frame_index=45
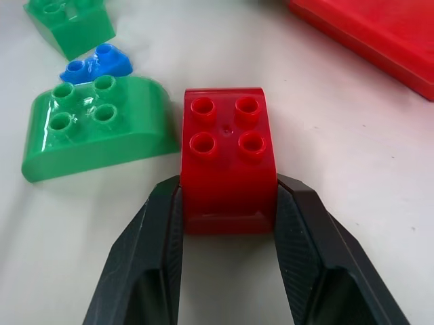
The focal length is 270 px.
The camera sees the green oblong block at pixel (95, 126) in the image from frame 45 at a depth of 10 centimeters.
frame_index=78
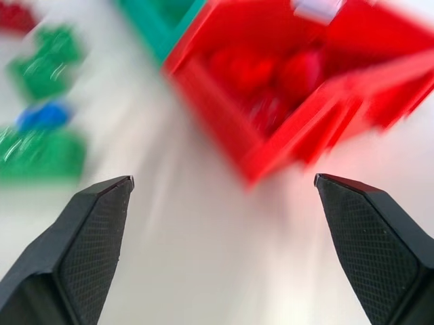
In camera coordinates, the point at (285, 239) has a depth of 14 centimeters.
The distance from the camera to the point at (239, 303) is 12 centimeters.
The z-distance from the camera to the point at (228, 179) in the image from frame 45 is 8 centimeters.
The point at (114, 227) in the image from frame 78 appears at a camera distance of 8 centimeters.
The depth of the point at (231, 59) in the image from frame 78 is 18 centimeters.
